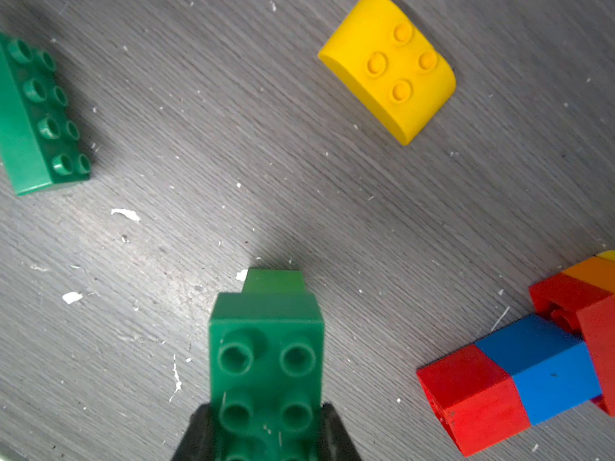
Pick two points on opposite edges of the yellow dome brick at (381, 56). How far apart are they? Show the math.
Physical span: about 5.8 cm
Edges: (345, 19), (435, 113)
Apparent span = sqrt((435 - 345)^2 + (113 - 19)^2) = 130 px
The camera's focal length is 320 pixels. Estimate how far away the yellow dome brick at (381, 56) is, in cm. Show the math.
Depth = focal length * physical span / apparent span = 320 * 5.8 / 130 = 14.3 cm
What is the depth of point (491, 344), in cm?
18.1
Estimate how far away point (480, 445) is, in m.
0.166
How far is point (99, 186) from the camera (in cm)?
17.7
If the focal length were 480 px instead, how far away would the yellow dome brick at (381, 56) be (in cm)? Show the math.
Depth = focal length * physical span / apparent span = 480 * 5.8 / 130 = 21.4 cm
